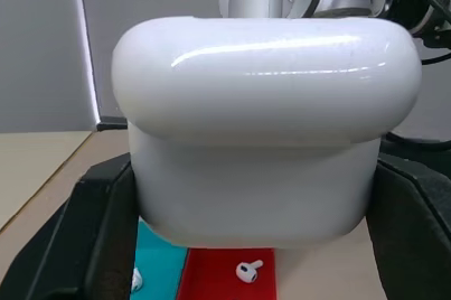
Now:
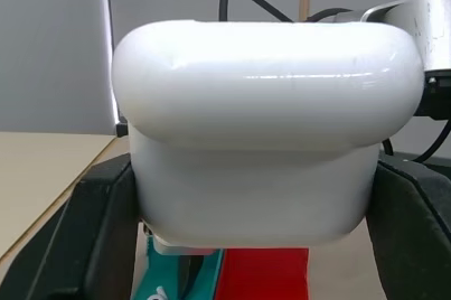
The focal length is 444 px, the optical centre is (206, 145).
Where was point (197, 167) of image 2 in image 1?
moved
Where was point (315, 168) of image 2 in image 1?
moved
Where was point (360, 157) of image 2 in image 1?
on the gripper
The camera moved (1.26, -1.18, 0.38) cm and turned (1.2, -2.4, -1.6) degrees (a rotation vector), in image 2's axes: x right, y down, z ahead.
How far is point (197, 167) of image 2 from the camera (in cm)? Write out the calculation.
In image 1: it moved, so can't triangulate
Depth ≈ 8.5 cm
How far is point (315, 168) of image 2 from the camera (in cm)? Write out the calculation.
In image 1: it moved, so can't triangulate
Depth ≈ 8.5 cm
